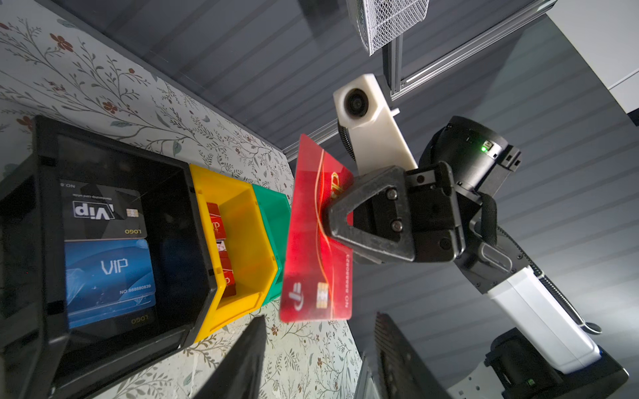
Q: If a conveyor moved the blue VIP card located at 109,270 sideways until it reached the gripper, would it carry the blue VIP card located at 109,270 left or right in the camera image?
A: right
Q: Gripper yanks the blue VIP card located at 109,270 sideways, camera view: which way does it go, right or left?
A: right
